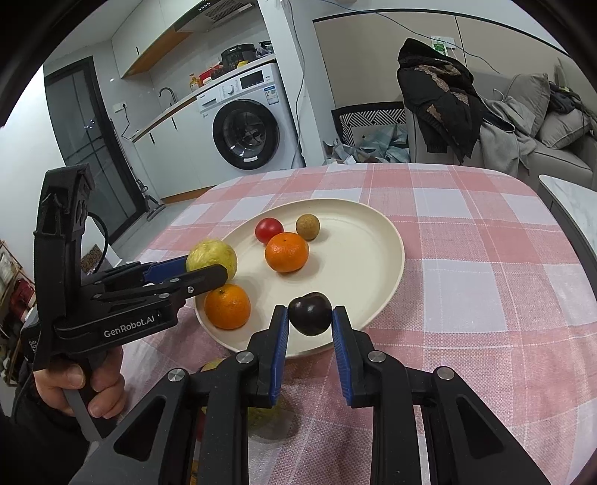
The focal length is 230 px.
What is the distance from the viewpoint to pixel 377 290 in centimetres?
17.7

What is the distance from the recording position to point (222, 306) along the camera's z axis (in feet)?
0.55

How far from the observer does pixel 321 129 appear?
1.21 metres

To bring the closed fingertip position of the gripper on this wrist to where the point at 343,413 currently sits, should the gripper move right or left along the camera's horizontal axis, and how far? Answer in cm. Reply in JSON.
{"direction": "right", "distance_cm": 2.0}

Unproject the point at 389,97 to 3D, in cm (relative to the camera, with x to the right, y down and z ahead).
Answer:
(56.7, -115.1, 126.0)

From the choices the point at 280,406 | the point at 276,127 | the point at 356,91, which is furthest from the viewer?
the point at 356,91

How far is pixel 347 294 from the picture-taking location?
7.38 inches

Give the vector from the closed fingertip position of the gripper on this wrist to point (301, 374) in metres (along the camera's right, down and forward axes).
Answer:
(-0.007, 0.044, 0.017)

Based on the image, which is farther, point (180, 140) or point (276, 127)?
point (180, 140)

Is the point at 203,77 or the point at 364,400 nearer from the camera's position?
the point at 364,400

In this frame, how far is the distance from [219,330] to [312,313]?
9.9cm

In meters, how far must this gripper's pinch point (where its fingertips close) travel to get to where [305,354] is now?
0.03

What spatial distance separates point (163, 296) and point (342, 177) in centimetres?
33.1

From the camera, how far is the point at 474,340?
0.13 meters

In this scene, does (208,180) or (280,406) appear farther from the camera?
(208,180)

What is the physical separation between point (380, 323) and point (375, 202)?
0.18 m

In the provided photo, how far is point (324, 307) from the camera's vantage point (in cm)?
11.6

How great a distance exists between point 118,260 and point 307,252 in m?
1.67

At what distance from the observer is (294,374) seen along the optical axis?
14.7 centimetres

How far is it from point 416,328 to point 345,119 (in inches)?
67.19

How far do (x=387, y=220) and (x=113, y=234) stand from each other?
250.4cm

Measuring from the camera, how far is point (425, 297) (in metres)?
0.17

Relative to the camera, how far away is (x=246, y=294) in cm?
18.2

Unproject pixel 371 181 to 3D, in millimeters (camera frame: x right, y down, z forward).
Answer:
(97, -122, 337)

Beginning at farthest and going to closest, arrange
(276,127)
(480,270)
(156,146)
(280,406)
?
1. (156,146)
2. (276,127)
3. (480,270)
4. (280,406)

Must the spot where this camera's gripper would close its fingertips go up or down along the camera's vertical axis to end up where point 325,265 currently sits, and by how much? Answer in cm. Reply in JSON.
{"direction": "up", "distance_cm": 3.1}

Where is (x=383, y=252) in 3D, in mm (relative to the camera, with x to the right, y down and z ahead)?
(67, -6, 201)
